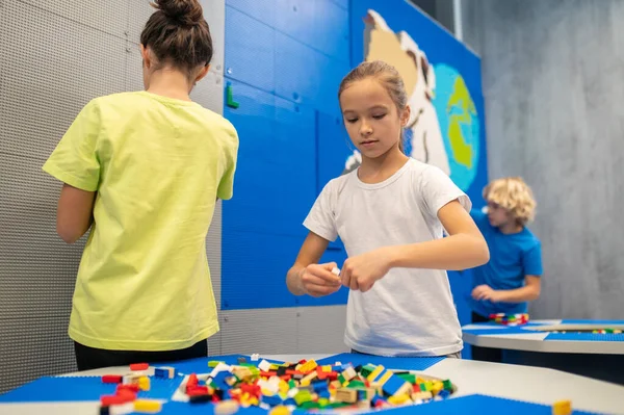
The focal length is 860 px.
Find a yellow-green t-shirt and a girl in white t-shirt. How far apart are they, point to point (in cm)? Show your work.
Yellow-green t-shirt: pixel (147, 218), depth ≈ 180.5 cm
Girl in white t-shirt: pixel (390, 230), depth ≈ 196.3 cm
Gap in the image plane ≈ 52.7 cm
Depth gap = 196.3 - 180.5 = 15.8 cm
Distance = √(gap in the image plane² + depth gap²) = √(52.7² + 15.8²) = 55.0 cm
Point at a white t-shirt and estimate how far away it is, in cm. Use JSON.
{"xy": [399, 291], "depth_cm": 194.0}
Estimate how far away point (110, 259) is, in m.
1.760
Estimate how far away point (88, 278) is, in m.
1.762
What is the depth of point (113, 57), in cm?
236.0
